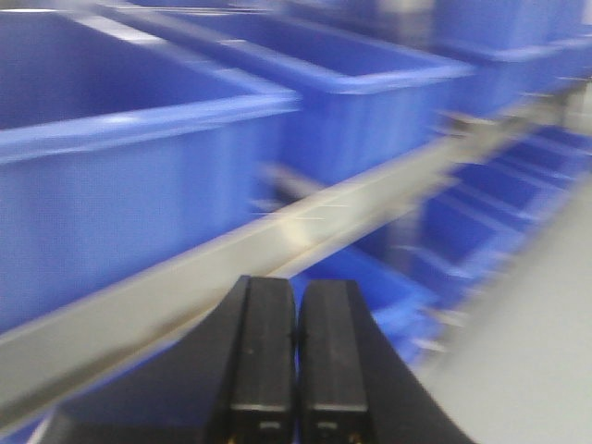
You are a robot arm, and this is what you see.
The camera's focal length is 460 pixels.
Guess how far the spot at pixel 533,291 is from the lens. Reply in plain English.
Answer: Its depth is about 183.2 cm.
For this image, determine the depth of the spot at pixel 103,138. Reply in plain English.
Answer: Depth: 33.9 cm.
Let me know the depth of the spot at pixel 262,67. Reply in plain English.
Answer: The depth is 66.4 cm.
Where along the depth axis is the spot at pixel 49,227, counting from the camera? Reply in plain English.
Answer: The spot at pixel 49,227 sits about 34.8 cm away.
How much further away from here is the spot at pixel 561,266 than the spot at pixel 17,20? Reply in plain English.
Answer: Roughly 140.4 cm farther from the camera.
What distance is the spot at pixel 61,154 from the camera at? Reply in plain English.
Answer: 32.6 cm from the camera.
